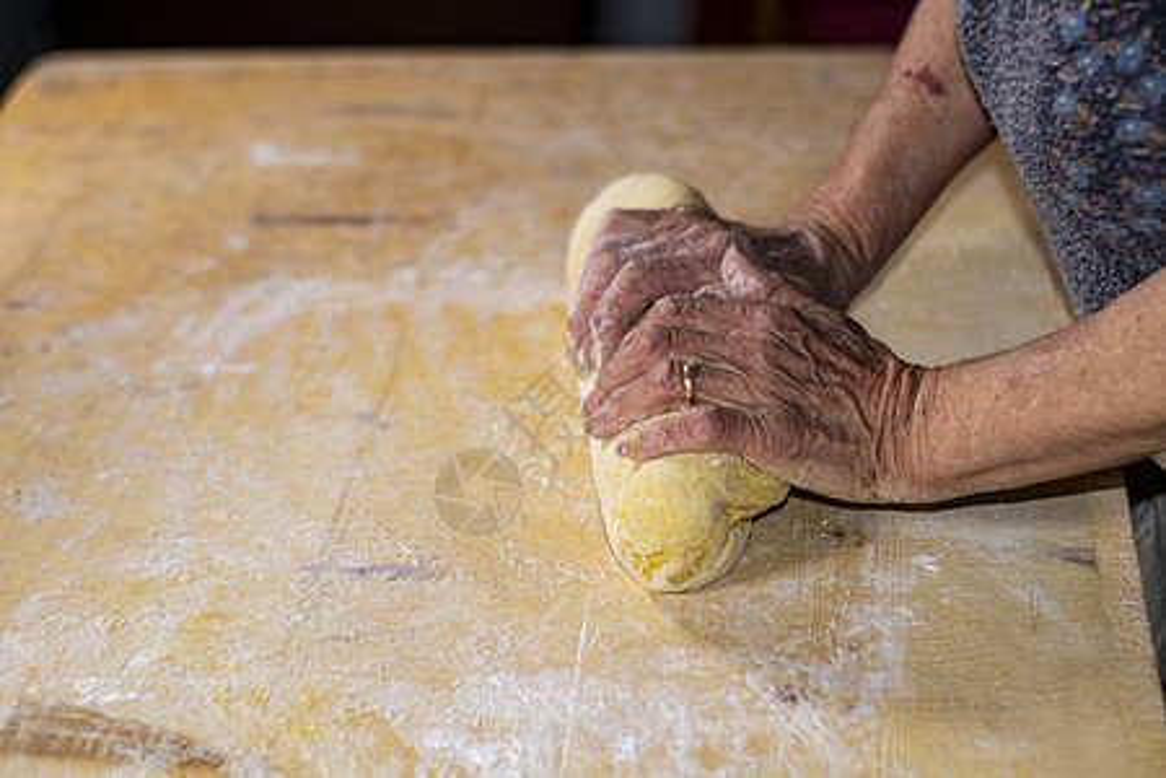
<question>Depth of the dough at pixel (667, 491) from the viewer (inches)? Use a full sentence.</question>
<answer>From where the picture was taken, the dough at pixel (667, 491) is about 40.2 in away.</answer>
<question>I'd like the distance from the camera to the surface at (918, 636). In inches, please. Use a full sentence.</question>
<answer>The surface at (918, 636) lies at roughly 39.6 in from the camera.</answer>
<question>Distance of the dough at pixel (667, 491) relative to the surface at (146, 439) (inches)? Use a full sentence.</question>
<answer>The dough at pixel (667, 491) lies at a distance from the surface at (146, 439) of about 13.4 in.</answer>
<question>Now find how far the surface at (662, 626) is from the surface at (918, 636). In inches, please. Use a full sentence.</question>
<answer>The vector from the surface at (918, 636) to the surface at (662, 626) has a length of 5.3 in.</answer>
<question>The surface at (146, 439): more than 80 in from the lens or not?</question>
<answer>Nope.</answer>
<question>Depth estimate for the surface at (185, 605), please. In inches, please. Use a full sentence.</question>
<answer>From where the picture was taken, the surface at (185, 605) is about 41.1 in away.</answer>
